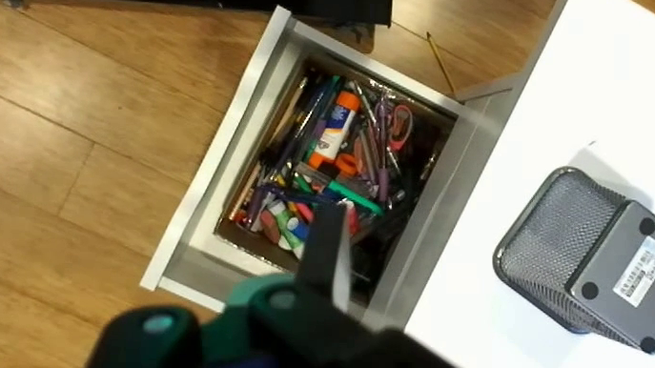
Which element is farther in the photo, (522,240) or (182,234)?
(182,234)

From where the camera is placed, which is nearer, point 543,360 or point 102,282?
point 543,360

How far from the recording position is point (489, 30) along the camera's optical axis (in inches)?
49.75

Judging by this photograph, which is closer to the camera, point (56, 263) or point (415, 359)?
point (415, 359)

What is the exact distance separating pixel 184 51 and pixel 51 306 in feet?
1.618

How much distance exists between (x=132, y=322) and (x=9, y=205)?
125.9 cm

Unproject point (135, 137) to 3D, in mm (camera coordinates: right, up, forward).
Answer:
(-329, 82, 1259)

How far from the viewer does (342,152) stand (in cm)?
85.6

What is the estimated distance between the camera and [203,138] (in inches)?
49.45

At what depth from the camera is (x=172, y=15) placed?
1245 millimetres

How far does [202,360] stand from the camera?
0.373 feet

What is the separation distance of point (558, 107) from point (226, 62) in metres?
0.841

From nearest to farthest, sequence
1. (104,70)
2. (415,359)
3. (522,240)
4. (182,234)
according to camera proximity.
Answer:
1. (415,359)
2. (522,240)
3. (182,234)
4. (104,70)

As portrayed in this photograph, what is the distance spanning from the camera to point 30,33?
1.251m

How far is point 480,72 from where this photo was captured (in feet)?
4.176

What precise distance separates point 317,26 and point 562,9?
0.777m

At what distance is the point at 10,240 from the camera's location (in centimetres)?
126.7

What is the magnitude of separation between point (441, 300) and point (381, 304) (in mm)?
208

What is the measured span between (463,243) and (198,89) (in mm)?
840

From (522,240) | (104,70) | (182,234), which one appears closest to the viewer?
(522,240)

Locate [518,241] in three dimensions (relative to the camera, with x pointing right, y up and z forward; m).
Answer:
(0.138, -0.042, 0.496)

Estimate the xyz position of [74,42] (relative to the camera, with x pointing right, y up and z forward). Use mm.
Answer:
(-430, 245, 1251)

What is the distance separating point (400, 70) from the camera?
4.157 feet
